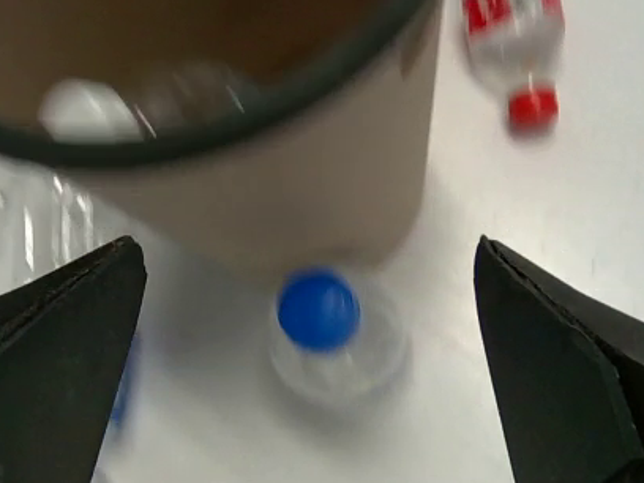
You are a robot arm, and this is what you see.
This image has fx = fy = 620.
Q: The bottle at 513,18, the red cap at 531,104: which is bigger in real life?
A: The bottle
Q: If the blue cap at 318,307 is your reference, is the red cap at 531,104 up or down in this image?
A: Up
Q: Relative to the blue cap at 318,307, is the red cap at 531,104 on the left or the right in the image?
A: Right
